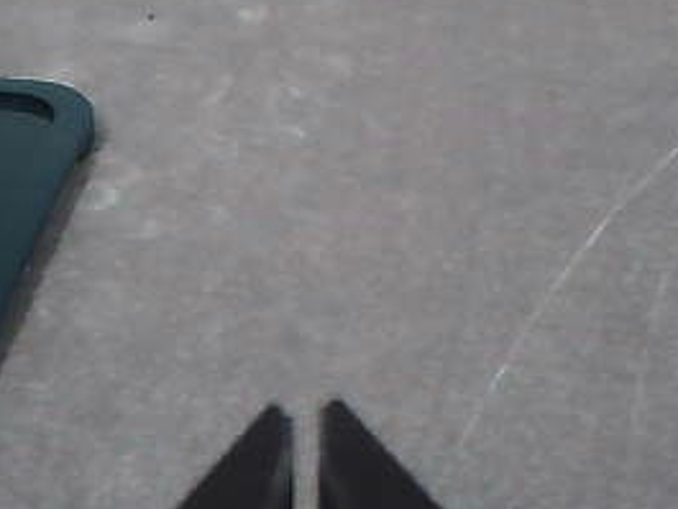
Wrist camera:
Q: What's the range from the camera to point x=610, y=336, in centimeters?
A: Somewhere near 31.9 centimeters.
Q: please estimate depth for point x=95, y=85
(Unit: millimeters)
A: That's 404 millimeters.
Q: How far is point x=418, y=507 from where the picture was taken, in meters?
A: Roughly 0.099 meters from the viewpoint.
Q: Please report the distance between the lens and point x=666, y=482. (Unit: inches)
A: Point x=666, y=482 sits about 11.0 inches away.
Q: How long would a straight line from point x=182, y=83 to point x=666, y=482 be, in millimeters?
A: 219 millimeters
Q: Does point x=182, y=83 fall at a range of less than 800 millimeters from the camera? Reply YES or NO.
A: YES
